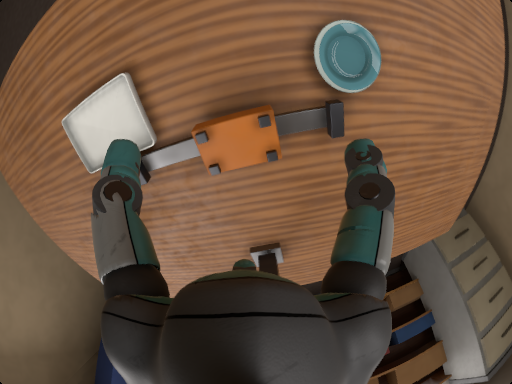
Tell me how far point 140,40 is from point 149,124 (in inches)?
5.75

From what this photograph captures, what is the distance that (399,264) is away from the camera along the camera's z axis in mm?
2724

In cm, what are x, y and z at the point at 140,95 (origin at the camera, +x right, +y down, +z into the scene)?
(-19.1, -15.9, 24.9)

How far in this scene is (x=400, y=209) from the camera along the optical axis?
0.47m

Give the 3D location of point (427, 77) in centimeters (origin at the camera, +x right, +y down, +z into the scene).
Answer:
(35.1, -23.5, 22.9)

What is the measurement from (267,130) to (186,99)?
0.458 ft

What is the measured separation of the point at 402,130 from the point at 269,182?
31.3 cm

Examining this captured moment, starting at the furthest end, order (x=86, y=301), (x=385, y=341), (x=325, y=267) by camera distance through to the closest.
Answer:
1. (x=86, y=301)
2. (x=325, y=267)
3. (x=385, y=341)

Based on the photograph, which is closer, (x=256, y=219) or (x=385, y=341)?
(x=385, y=341)

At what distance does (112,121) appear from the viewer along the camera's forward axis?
26.5 centimetres

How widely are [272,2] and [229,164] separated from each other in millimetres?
263

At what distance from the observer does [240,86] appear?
26.1 centimetres

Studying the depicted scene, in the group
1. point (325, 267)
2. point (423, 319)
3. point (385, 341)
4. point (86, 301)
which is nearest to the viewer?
point (385, 341)

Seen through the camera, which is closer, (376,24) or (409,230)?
(376,24)

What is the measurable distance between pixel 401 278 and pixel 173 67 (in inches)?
160.74

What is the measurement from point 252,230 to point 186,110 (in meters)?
0.31

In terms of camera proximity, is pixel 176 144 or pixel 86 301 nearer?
pixel 176 144

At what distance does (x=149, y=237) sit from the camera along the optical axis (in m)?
0.07

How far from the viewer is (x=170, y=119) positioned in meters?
0.28

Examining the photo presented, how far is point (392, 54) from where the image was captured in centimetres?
21.5

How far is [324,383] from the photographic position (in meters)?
0.02

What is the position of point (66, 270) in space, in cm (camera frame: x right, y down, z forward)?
(-318.2, 131.8, 189.3)

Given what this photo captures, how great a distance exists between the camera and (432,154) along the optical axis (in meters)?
0.35
